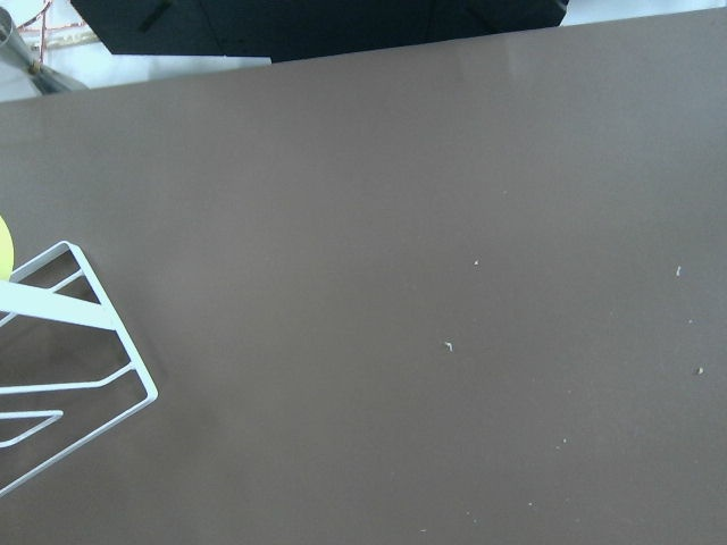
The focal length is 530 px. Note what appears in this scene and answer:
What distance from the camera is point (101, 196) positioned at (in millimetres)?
399

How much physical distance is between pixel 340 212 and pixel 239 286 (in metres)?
0.092

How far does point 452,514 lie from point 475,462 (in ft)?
0.124

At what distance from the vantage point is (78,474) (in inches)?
14.34

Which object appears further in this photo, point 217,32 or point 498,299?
point 217,32

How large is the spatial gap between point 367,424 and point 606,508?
17.1 cm

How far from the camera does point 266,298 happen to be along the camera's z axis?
384mm

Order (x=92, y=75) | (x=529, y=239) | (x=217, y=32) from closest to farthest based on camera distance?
(x=529, y=239) < (x=217, y=32) < (x=92, y=75)

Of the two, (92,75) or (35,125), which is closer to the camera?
(35,125)

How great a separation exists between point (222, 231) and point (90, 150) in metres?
0.123

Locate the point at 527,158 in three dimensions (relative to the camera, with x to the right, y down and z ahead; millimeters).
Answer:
(124, -89, 400)

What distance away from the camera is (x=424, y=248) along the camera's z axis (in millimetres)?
389

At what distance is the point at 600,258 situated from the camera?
387 millimetres

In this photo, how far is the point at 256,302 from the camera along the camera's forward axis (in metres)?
0.384

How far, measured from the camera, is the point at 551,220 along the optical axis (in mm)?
392

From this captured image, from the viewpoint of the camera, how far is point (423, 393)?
1.219 ft

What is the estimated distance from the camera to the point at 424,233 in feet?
1.284

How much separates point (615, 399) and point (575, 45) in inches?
10.69

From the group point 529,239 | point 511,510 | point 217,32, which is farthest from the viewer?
point 217,32

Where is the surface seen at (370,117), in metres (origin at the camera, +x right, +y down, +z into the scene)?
(0.005, -0.122, 0.408)

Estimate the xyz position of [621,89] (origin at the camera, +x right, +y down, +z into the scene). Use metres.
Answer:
(0.200, -0.145, 0.409)

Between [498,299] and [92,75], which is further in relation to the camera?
[92,75]

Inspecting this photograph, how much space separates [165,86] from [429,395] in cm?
31.1
